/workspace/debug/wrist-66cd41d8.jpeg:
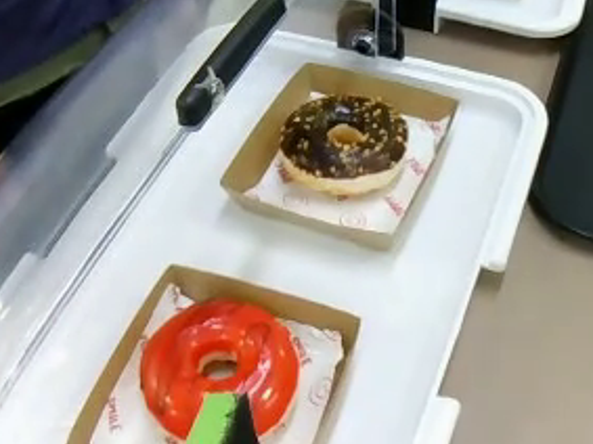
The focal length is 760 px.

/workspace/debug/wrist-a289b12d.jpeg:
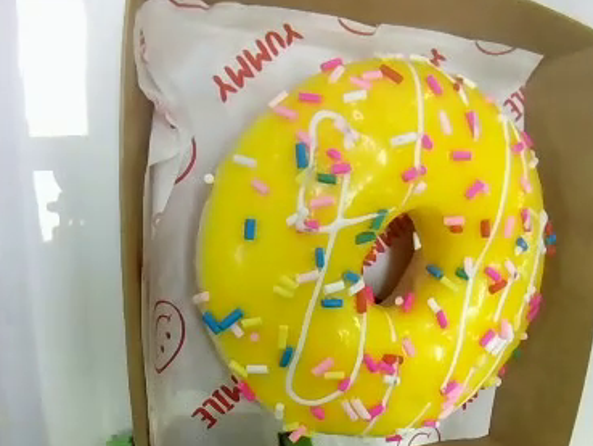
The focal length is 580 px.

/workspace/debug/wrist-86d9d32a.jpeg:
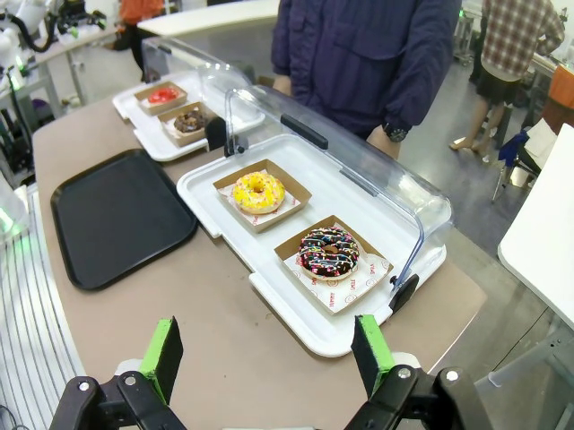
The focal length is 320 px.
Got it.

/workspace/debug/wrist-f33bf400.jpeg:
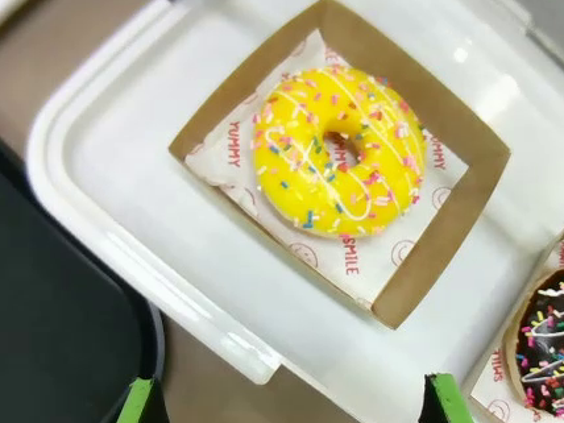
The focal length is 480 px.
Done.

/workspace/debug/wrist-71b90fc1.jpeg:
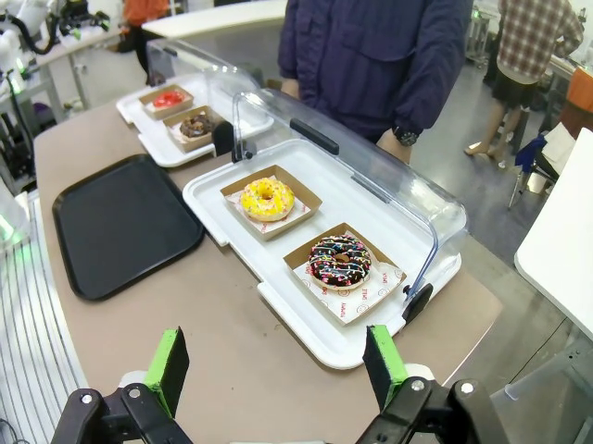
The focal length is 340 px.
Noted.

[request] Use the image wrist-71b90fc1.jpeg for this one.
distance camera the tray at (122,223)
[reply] Close to 58 centimetres.
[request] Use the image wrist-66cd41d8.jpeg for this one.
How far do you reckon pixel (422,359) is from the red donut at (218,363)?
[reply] 12 centimetres
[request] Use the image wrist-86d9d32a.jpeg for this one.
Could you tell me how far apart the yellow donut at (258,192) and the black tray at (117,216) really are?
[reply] Around 28 centimetres.
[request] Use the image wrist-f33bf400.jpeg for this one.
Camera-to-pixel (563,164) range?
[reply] It's about 30 centimetres away.
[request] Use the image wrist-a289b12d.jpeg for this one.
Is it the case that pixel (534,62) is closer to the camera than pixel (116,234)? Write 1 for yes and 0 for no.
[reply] 0
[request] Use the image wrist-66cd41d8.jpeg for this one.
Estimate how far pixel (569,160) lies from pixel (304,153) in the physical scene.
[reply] 20 centimetres
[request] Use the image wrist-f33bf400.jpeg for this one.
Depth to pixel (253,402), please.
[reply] It's about 24 centimetres away.
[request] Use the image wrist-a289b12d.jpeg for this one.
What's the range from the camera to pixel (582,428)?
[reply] Around 21 centimetres.
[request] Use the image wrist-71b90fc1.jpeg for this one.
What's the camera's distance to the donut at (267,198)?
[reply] Roughly 60 centimetres.
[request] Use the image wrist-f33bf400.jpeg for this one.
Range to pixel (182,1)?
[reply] About 25 centimetres from the camera.
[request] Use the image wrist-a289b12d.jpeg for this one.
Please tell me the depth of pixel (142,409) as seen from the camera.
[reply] Somewhere near 12 centimetres.
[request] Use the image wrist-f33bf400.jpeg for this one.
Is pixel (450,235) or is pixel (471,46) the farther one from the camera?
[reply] Pixel (471,46) is further.
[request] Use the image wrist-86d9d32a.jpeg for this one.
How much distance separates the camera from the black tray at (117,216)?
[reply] About 58 centimetres.
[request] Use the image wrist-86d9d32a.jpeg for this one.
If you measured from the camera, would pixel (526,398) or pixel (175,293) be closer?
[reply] Going with pixel (175,293).
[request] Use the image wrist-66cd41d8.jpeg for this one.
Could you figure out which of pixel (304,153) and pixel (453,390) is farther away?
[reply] Pixel (304,153) is farther.
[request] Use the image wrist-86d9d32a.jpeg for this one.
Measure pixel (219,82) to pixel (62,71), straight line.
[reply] I get 444 centimetres.
